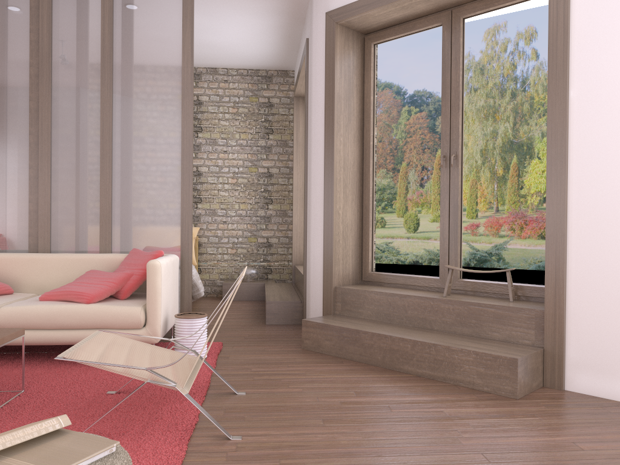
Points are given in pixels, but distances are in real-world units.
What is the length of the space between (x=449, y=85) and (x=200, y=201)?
4307 mm

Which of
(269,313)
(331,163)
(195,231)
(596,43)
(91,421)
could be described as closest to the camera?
(91,421)

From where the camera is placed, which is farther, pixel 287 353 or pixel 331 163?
pixel 331 163

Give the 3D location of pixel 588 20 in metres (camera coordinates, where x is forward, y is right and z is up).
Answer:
(3.23, 1.68, 1.28)

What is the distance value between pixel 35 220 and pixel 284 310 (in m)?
2.45

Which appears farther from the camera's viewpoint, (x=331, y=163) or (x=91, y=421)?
(x=331, y=163)

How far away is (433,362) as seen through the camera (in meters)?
3.52

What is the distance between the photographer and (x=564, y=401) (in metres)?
3.11

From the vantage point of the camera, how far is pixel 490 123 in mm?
4059

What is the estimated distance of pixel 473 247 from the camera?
4.16 m

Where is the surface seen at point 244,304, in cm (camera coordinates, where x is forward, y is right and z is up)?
(684, -84, -92)

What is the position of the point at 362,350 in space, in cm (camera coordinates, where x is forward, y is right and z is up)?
(394, 39, -86)

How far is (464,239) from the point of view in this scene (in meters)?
4.21

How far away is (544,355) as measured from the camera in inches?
133

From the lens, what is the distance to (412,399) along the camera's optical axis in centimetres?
311

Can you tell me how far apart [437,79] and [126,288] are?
9.68 feet

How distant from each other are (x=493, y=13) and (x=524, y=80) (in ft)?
1.96

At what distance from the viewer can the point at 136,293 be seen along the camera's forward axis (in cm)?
435

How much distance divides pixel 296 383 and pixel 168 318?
123 cm

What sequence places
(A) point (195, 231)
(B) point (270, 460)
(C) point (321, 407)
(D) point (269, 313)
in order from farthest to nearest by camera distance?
(A) point (195, 231) → (D) point (269, 313) → (C) point (321, 407) → (B) point (270, 460)

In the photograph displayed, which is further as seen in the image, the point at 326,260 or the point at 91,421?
the point at 326,260

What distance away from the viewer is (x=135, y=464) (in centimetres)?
220

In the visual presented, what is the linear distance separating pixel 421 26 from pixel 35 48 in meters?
3.36
